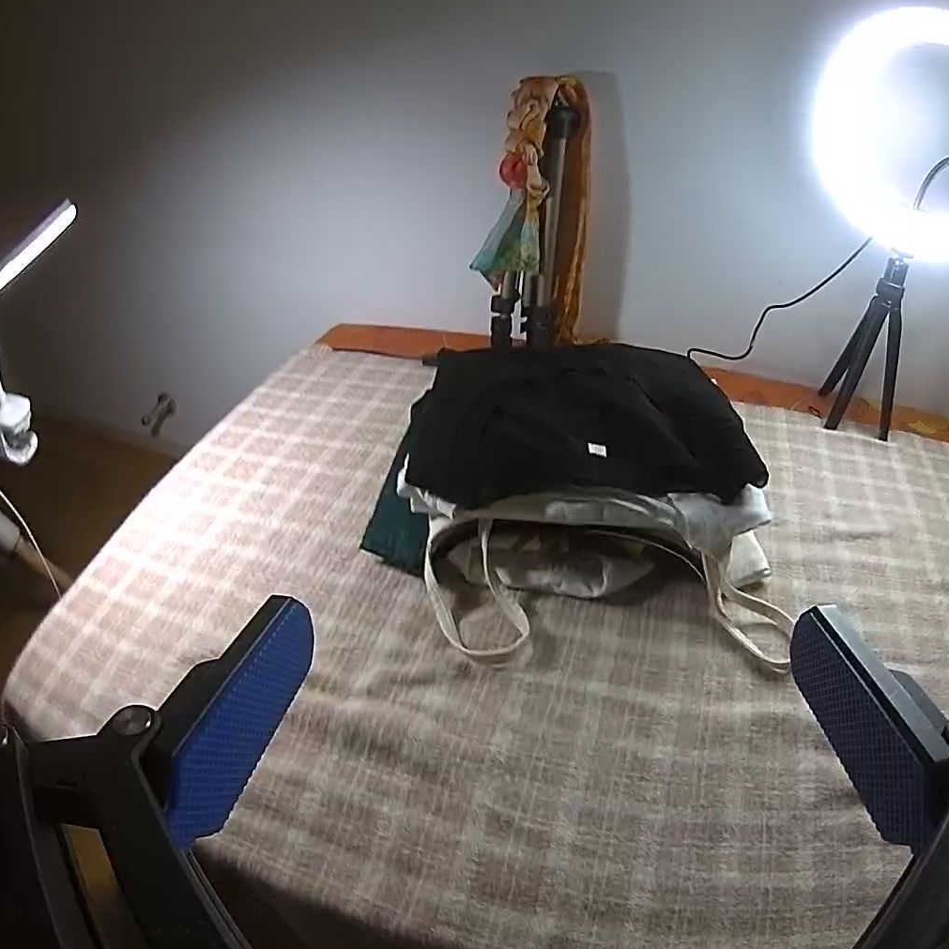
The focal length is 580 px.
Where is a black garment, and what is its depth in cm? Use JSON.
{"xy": [614, 415], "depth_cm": 47.7}
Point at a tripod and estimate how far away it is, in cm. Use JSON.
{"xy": [885, 305], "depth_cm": 54.7}
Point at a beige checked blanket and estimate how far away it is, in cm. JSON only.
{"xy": [635, 805], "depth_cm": 32.3}
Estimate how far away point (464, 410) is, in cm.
50.3
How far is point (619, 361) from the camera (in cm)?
54.7
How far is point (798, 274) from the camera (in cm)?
61.3
